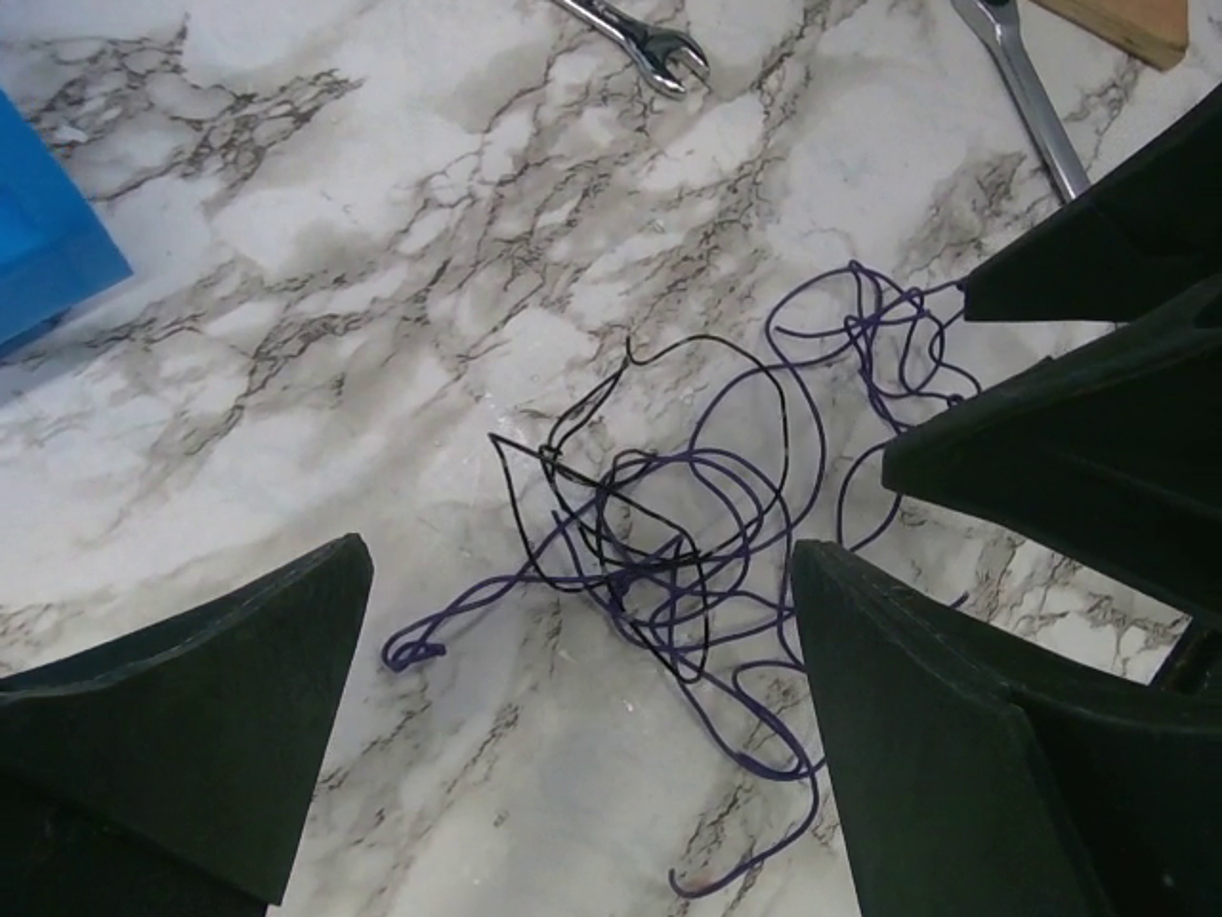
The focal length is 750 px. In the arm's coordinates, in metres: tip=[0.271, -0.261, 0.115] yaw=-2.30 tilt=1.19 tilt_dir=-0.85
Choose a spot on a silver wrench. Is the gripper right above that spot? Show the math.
Silver wrench: at (652, 46)
Going straight down, the gripper lands at: (506, 611)
Offset right in the picture ≈ 0.047 m
Offset up in the picture ≈ 0.225 m
Picture right, in the arm's axes = (cos(yaw), sin(yaw)) = (cos(-2.30), sin(-2.30)) = (-0.666, -0.746)
Picture up, in the arm's axes = (-sin(yaw), cos(yaw)) = (0.746, -0.666)
Move = offset right * picture right + offset up * picture up = 0.047 * (-0.666, -0.746) + 0.225 * (0.746, -0.666) = (0.137, -0.185) m
Target = tip + move = (0.271, -0.261) + (0.137, -0.185) = (0.408, -0.446) m
Distance to move = sqrt(0.137^2 + (-0.185)^2) = 0.230 m
Lined up (within 0.02 m)? 0.230 >= 0.02, so no
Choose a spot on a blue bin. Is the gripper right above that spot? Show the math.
Blue bin: at (62, 258)
Going straight down, the gripper lands at: (506, 611)
Offset right in the picture ≈ -0.120 m
Offset up in the picture ≈ 0.075 m
Picture right, in the arm's axes = (cos(yaw), sin(yaw)) = (cos(-2.30), sin(-2.30)) = (-0.666, -0.746)
Picture up, in the arm's axes = (-sin(yaw), cos(yaw)) = (0.746, -0.666)
Move = offset right * picture right + offset up * picture up = -0.120 * (-0.666, -0.746) + 0.075 * (0.746, -0.666) = (0.136, 0.040) m
Target = tip + move = (0.271, -0.261) + (0.136, 0.040) = (0.407, -0.221) m
Distance to move = sqrt(0.136^2 + 0.040^2) = 0.142 m
Lined up (within 0.02 m)? 0.142 >= 0.02, so no
